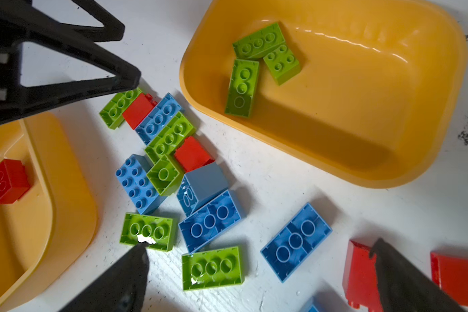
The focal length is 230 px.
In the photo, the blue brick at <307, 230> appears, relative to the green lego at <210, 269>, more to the right.
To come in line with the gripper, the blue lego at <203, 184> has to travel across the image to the right.
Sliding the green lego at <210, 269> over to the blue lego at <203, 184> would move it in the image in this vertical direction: up.
